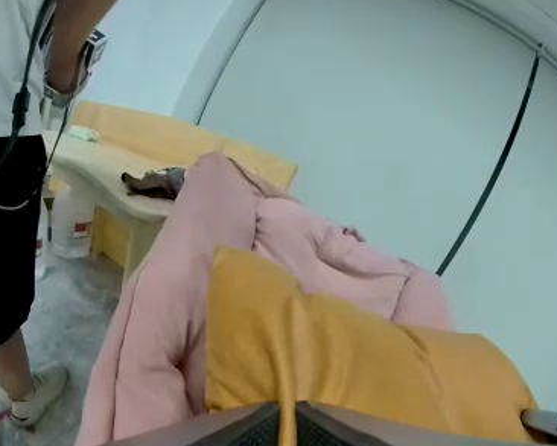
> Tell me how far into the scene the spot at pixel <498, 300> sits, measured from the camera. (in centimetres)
~98.1 centimetres
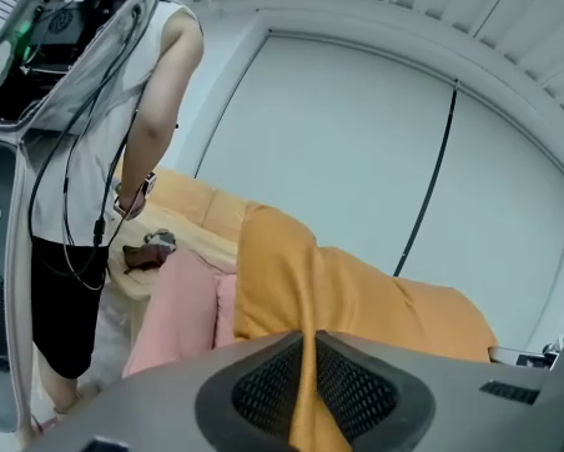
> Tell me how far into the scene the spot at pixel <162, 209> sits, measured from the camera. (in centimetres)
~124.0 centimetres
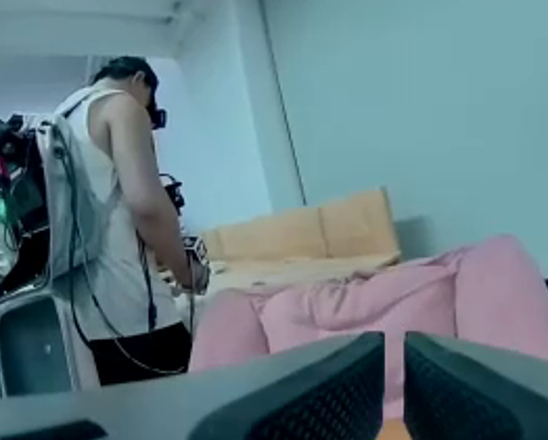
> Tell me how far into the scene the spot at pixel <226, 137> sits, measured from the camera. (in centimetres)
~229.2 centimetres
